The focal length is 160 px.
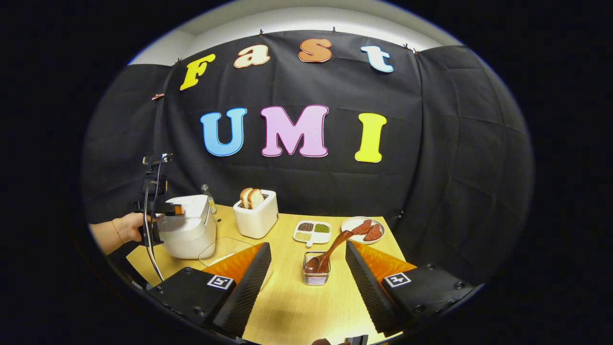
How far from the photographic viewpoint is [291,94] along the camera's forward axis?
0.70 meters

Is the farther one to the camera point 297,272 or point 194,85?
point 194,85

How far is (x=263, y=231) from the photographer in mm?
591

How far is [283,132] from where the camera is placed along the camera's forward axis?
0.77m

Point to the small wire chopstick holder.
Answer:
[316, 278]

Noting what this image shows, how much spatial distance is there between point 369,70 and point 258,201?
97.5 centimetres

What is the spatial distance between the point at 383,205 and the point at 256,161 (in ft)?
2.65

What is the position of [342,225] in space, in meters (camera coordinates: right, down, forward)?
(0.154, 0.248, 0.629)

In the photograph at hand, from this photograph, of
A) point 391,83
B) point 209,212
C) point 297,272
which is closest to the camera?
point 297,272

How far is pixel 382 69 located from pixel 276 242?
115.3cm

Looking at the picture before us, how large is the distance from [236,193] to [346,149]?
28.20 inches

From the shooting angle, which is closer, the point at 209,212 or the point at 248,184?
the point at 209,212

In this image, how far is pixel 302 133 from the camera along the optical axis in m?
0.77

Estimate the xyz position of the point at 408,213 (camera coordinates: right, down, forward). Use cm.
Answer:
(64.7, 27.4, 79.5)

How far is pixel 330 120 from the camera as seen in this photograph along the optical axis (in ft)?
2.40

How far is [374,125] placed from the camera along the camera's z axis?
71.5 cm

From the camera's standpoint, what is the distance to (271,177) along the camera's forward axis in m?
0.85

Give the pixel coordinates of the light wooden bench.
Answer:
(292, 297)

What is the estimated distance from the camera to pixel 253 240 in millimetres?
568

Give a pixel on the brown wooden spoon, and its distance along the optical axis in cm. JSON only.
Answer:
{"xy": [330, 248], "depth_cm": 38.5}
